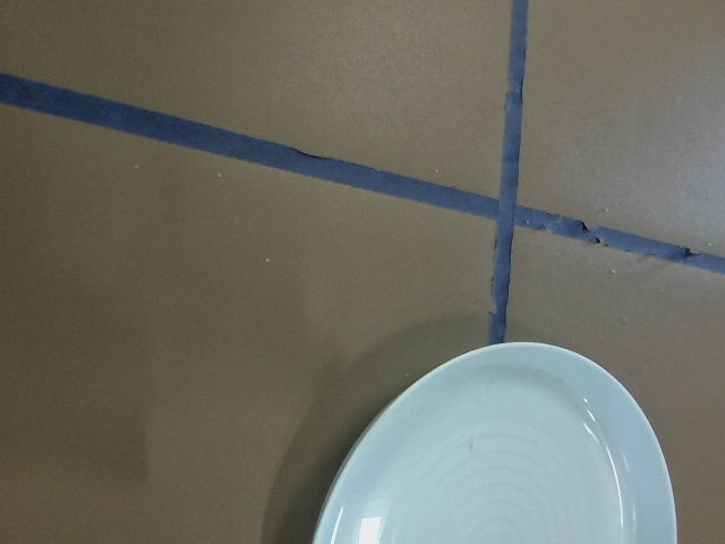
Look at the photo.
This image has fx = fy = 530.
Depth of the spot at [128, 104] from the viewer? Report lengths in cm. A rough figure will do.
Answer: 18 cm
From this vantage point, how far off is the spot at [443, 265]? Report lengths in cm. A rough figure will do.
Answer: 23 cm
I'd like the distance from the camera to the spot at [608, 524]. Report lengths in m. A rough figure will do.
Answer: 0.26 m
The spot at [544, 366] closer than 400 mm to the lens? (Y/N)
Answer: Y
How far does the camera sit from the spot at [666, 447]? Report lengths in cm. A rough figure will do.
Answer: 28 cm
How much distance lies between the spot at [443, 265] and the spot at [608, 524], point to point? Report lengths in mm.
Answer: 153 mm
